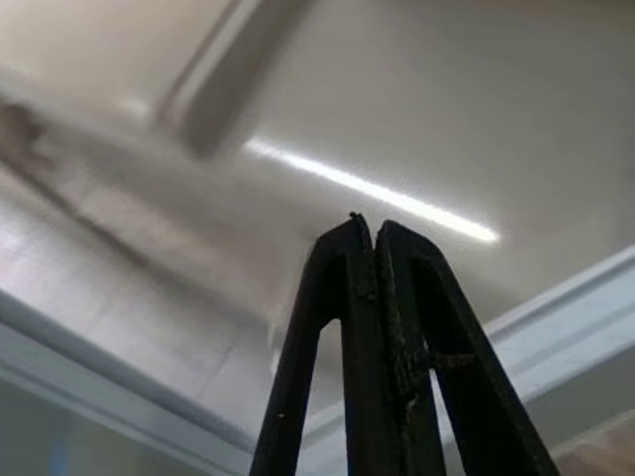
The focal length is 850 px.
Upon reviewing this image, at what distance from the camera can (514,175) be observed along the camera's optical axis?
412 millimetres

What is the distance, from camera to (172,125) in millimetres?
502

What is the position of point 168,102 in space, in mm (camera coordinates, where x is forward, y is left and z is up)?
(507, 87, 78)

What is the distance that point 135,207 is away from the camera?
1.223m

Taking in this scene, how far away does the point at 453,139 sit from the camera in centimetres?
43.7

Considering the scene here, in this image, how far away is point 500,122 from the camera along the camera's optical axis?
42.9 cm

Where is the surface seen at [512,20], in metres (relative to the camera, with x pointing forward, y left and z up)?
(0.454, -0.101, 0.112)

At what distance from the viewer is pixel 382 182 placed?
44.4 cm

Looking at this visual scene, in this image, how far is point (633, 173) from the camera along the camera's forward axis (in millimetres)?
386

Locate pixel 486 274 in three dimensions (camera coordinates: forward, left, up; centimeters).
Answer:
(39.5, -7.7, -1.7)

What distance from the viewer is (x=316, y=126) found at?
0.482 metres

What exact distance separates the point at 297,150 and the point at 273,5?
3.98 inches

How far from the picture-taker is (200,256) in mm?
1139

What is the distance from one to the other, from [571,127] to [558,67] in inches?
1.44

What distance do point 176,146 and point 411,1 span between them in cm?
15.7
